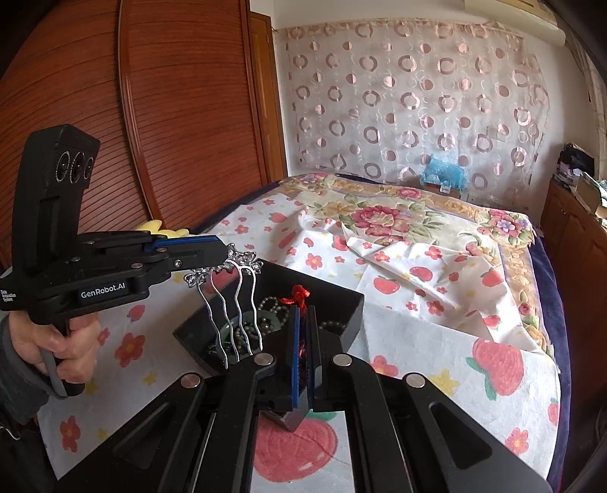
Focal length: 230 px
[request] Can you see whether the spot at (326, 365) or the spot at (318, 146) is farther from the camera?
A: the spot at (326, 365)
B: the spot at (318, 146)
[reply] B
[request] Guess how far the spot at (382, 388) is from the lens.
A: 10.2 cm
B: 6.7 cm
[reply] B
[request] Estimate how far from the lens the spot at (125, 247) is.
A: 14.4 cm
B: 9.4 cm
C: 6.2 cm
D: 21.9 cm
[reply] A
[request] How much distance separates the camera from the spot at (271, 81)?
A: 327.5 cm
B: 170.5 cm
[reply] B
